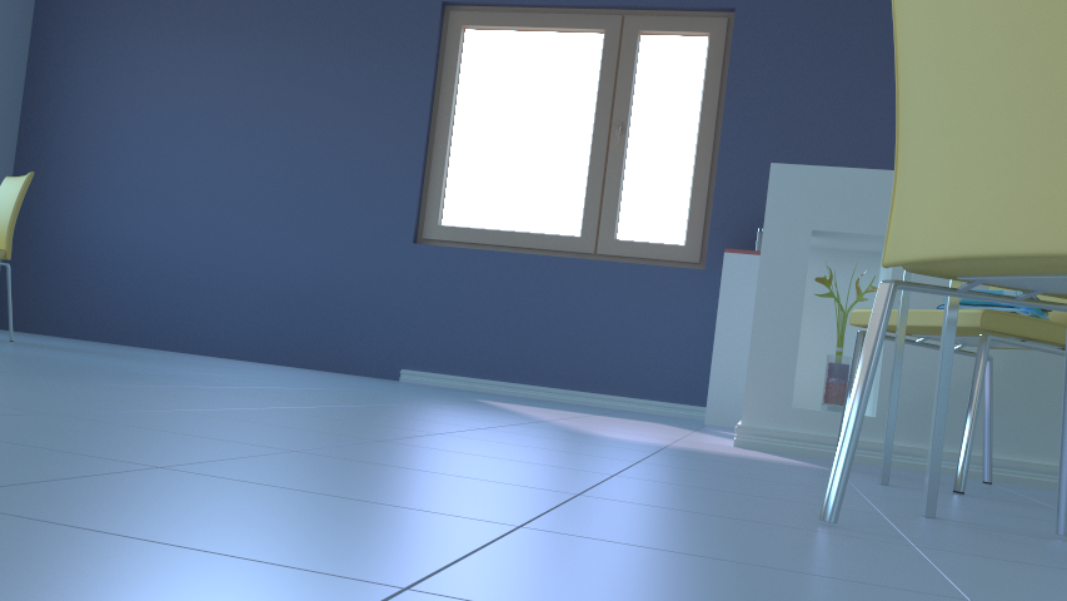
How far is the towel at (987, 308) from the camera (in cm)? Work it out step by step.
Opposite edges: (937, 307), (1049, 315)
Physical span ≈ 25.2 cm
Span in the image = √((1049 − 937)² + (315 − 307)²) = 112 px
Focal length ≈ 1110 px
Depth = focal length × physical span ÷ span in the image = 1110 × 25.2 ÷ 112 = 249.8 cm
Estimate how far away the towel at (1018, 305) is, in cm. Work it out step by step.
Opposite edges: (968, 297), (1060, 309)
Physical span ≈ 20.8 cm
Span in the image = √((1060 − 968)² + (309 − 297)²) = 93 px
Depth = focal length × physical span ÷ span in the image = 1110 × 20.8 ÷ 93 = 248.3 cm
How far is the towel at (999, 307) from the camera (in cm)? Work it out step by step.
Opposite edges: (941, 303), (1048, 313)
Physical span ≈ 24.3 cm
Span in the image = √((1048 − 941)² + (313 − 303)²) = 107 px
Depth = focal length × physical span ÷ span in the image = 1110 × 24.3 ÷ 107 = 252.1 cm
